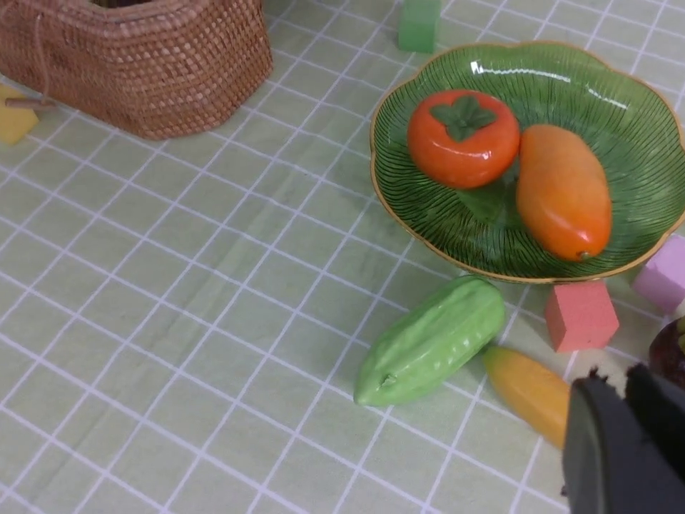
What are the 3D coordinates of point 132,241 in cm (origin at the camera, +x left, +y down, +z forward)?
(17.0, -1.2, 53.2)

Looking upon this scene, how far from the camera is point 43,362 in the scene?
18.79 inches

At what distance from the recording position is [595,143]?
0.549 m

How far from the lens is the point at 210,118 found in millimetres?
583

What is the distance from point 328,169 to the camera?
1.840 ft

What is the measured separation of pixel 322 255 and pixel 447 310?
0.420 ft

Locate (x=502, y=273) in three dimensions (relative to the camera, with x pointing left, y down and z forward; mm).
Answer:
(-117, 12, 469)

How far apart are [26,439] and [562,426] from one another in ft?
1.161

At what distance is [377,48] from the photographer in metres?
0.642

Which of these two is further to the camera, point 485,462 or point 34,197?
point 34,197

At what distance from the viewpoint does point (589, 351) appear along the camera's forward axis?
45.1 cm

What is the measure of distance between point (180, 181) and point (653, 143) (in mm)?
395

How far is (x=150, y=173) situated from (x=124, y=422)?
0.224 metres

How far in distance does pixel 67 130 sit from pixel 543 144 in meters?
0.424

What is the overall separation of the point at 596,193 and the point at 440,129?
12.2 cm

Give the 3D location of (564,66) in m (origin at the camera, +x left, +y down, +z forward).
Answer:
(-0.192, -0.166, 0.562)

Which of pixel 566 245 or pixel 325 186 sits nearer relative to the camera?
pixel 566 245

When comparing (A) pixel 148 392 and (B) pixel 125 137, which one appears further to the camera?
(B) pixel 125 137

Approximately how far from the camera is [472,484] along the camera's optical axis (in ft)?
1.336

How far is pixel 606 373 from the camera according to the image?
43.9 centimetres

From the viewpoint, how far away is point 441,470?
413mm
